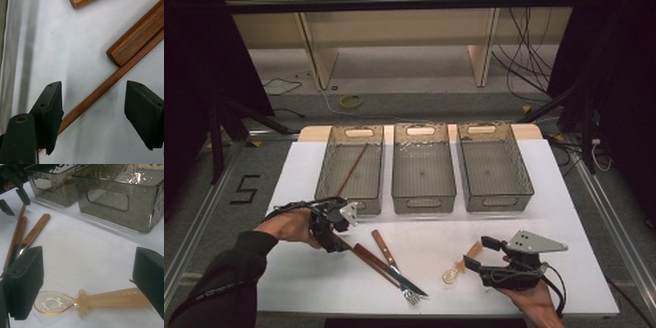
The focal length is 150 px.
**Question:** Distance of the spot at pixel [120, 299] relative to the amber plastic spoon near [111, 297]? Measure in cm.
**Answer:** Approx. 0.9 centimeters

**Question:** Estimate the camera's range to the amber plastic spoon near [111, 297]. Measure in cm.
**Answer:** Approx. 15.8 centimeters

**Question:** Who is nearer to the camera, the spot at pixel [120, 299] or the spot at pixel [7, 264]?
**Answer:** The spot at pixel [120, 299]

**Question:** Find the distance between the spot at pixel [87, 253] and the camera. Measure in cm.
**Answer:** Approx. 22.8 centimeters

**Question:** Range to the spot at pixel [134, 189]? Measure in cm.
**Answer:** Approx. 20.3 centimeters

